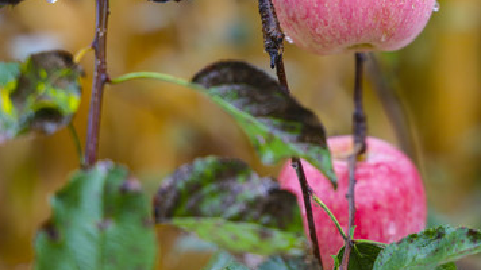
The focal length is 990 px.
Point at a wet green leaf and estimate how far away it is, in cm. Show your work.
Position in the image: (231, 208)
Opposite edges: (161, 185), (303, 232)
Size in the image = √((303 - 161)² + (232 - 185)²) = 150 px
True size ≈ 6.0 cm
Distance from the camera = focal length · true size / size in the image = 990 · 6.0 / 150 = 39.6 cm
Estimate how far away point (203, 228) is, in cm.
39.2
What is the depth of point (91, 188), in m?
0.377
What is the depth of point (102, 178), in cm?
37.8
